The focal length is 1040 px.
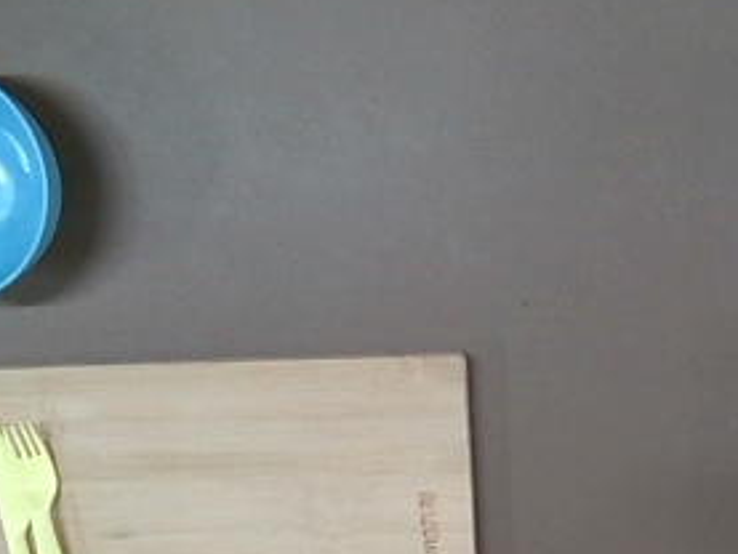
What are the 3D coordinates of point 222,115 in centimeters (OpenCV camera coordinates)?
(-8.3, -9.3, 65.1)

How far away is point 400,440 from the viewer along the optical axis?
627mm

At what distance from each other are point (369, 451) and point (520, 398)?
3.86 inches

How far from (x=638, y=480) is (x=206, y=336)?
280mm

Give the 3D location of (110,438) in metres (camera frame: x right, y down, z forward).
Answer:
(-0.158, 0.101, 0.663)

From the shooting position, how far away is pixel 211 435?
0.65 metres

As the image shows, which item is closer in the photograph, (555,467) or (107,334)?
(555,467)

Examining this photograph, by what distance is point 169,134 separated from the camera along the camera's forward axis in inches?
25.90

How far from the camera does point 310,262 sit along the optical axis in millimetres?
645

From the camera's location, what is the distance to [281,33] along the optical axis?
0.64m

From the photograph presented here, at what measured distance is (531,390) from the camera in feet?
2.04

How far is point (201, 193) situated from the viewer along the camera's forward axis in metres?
0.66

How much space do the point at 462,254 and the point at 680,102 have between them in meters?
0.15

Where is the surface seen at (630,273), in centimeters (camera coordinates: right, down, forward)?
(15.5, -0.3, 60.7)

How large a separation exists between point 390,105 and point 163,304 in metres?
0.18

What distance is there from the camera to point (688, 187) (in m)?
0.60

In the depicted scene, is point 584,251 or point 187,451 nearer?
point 584,251

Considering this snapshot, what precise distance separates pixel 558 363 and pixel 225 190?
0.23 meters

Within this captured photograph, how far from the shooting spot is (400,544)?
631mm

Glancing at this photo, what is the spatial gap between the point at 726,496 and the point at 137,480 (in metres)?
0.37

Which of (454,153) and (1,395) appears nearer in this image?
(454,153)
